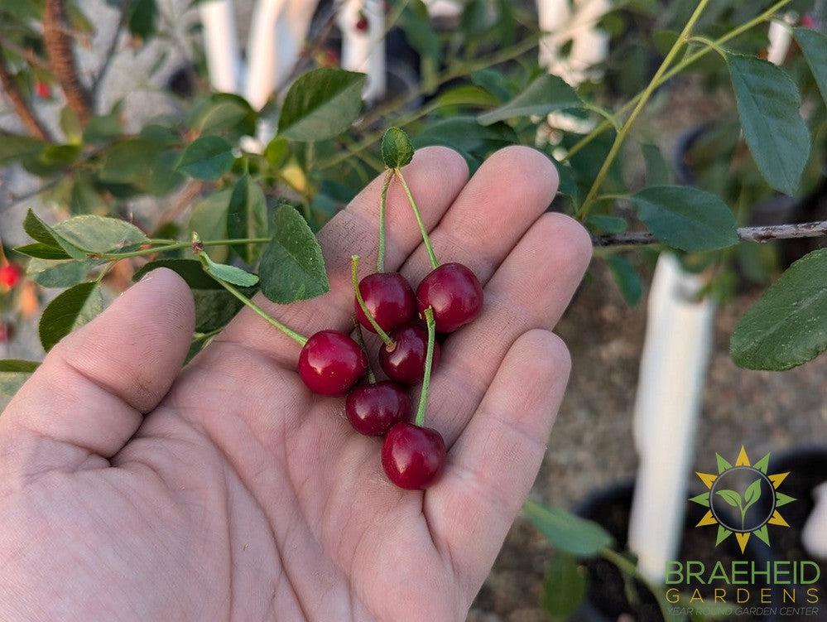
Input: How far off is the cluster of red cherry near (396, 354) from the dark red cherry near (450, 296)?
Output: about 0.8 inches
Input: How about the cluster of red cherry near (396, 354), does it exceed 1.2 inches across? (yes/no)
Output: yes
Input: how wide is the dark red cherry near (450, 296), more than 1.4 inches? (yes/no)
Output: no
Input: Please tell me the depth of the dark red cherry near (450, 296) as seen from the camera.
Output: about 11.4 inches
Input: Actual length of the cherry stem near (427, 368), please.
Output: about 1.1 inches
